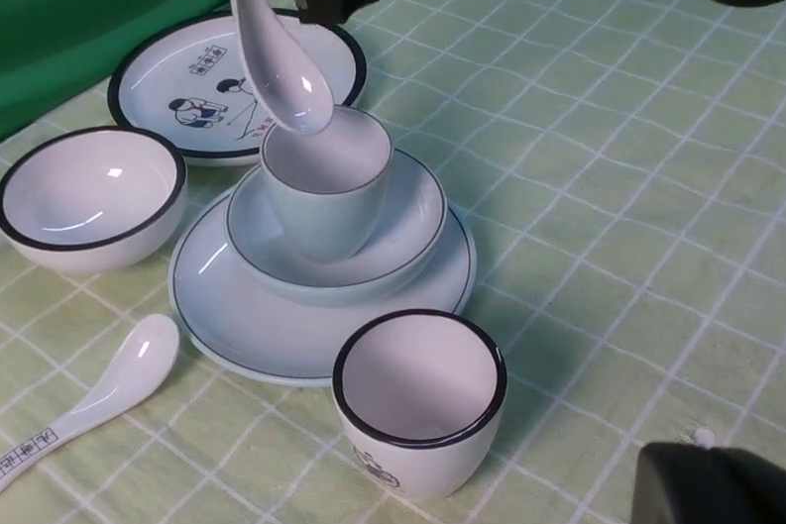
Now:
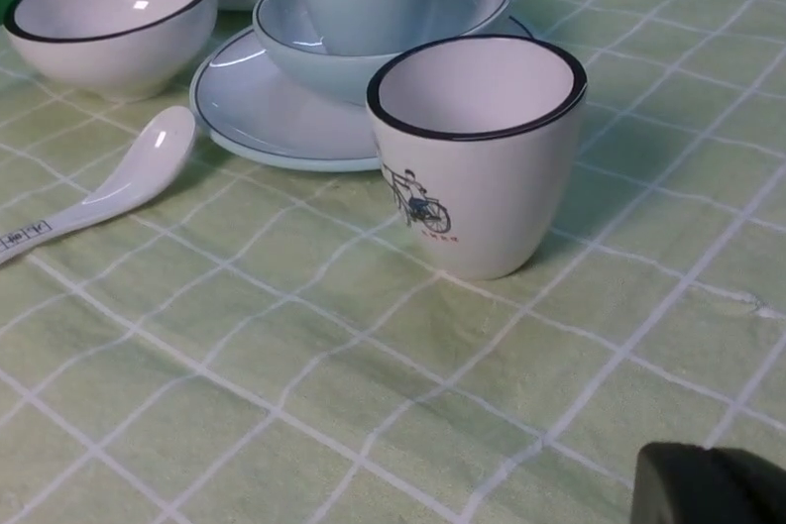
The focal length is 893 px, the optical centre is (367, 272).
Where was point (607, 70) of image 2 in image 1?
[525, 258]
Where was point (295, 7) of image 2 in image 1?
[259, 202]
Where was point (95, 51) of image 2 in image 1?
[83, 256]
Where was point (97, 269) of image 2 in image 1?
[101, 480]
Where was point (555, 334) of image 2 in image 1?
out of view
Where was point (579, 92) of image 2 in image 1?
[500, 397]
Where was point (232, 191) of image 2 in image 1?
[211, 392]
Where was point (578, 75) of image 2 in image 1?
[499, 366]
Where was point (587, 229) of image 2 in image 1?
[507, 446]
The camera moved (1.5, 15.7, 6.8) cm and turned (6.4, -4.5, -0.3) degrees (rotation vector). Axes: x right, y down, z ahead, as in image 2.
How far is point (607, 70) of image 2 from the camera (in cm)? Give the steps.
Match in image 1: (525, 258)
Lens distortion: small
Without the rotation = (525, 258) rotated by (-6.4, 4.5, 0.3) degrees = (599, 360)
Disparity in y = 360 - 70 = 290 px
Pixels from centre = 360 - 272 = 88 px
Depth = (focal length * move down - pixels from centre * move ahead) / disparity = (893 * 15.7 - 88 * 6.8) / 290 = (14020.1 - 598.4) / 290 = 13421.7 / 290 = 46.3 cm
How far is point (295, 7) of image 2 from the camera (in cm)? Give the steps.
Match in image 1: (259, 202)
Lens distortion: small
Without the rotation = (259, 202) rotated by (-6.4, 4.5, 0.3) degrees = (330, 302)
Disparity in y = 302 - 7 = 295 px
Pixels from centre = 302 - 272 = 30 px
Depth = (focal length * move down - pixels from centre * move ahead) / disparity = (893 * 15.7 - 30 * 6.8) / 295 = (14020.1 - 204) / 295 = 13816.1 / 295 = 46.8 cm
